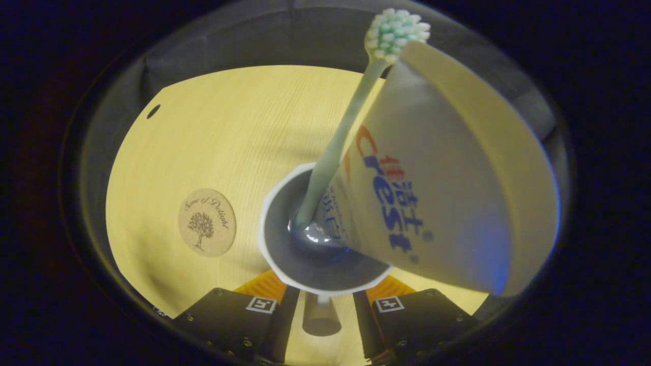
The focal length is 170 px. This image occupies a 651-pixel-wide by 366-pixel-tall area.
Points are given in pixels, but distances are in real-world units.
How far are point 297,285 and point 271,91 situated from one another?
0.284 meters

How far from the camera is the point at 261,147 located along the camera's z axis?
0.185 metres

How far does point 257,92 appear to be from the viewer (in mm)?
210

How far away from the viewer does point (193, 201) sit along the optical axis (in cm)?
15.3

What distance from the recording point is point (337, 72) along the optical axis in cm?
24.3

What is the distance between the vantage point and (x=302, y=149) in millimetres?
190

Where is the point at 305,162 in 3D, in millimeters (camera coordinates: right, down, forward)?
(-25, -33, 186)

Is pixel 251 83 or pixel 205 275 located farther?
pixel 251 83

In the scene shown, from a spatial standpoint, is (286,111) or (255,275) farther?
(286,111)

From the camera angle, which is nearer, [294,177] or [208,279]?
[294,177]

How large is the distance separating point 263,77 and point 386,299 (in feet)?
1.225

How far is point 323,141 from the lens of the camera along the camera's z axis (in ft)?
0.642

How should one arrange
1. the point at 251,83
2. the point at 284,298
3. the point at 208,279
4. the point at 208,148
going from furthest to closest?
1. the point at 251,83
2. the point at 208,148
3. the point at 208,279
4. the point at 284,298

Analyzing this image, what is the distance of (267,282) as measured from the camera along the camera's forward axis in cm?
8.9

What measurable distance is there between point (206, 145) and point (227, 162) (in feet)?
0.179

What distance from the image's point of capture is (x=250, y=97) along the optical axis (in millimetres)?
206

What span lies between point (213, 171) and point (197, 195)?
0.040 metres

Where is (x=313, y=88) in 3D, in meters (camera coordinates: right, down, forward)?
(-0.023, -0.183, 0.221)

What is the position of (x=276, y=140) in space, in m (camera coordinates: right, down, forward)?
(-0.062, -0.066, 0.189)

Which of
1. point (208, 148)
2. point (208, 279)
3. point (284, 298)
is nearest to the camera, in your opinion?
point (284, 298)

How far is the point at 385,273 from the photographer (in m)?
0.071

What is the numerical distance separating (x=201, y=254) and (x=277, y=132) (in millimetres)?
202

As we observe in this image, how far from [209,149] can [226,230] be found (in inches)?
4.91
